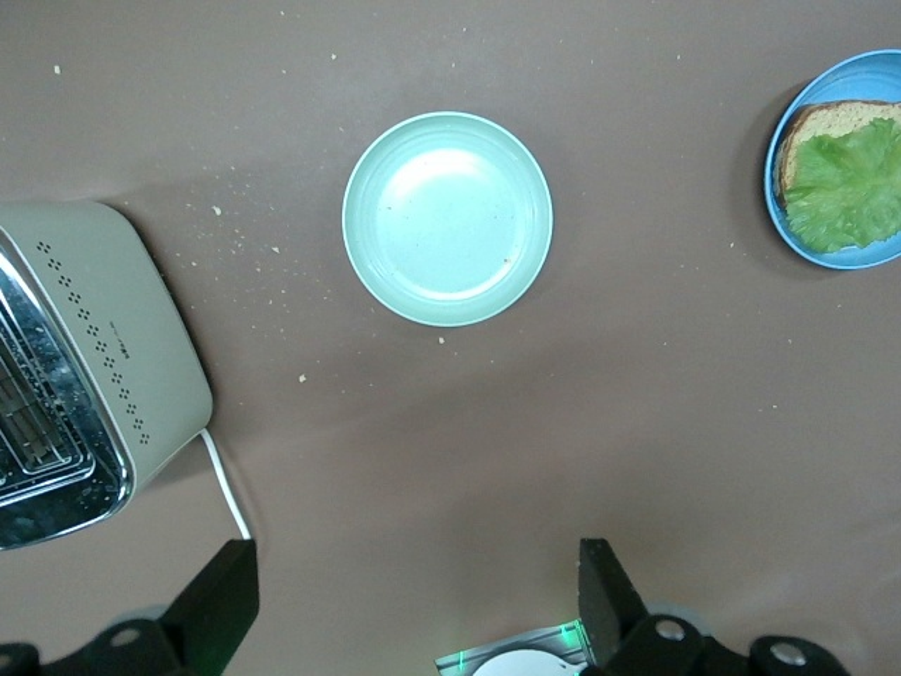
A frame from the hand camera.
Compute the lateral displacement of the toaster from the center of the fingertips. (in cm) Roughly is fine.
25 centimetres to the left
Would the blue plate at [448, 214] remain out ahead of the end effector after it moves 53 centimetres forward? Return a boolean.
false
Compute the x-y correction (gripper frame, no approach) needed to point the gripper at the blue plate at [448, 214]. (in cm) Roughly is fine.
0 centimetres to the right; 15 centimetres up
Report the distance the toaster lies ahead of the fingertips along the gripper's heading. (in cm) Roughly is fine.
23 centimetres
